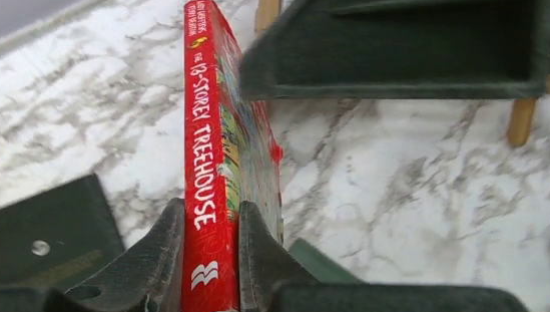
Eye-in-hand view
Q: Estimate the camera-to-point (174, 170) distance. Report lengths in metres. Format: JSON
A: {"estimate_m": 0.51}
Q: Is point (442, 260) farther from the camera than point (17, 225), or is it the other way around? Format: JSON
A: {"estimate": "point (442, 260)"}
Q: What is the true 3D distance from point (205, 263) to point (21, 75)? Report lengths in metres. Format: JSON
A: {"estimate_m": 0.57}
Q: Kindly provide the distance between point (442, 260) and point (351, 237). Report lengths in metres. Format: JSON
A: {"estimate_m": 0.10}
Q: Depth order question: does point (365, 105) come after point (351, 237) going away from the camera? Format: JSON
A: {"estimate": true}
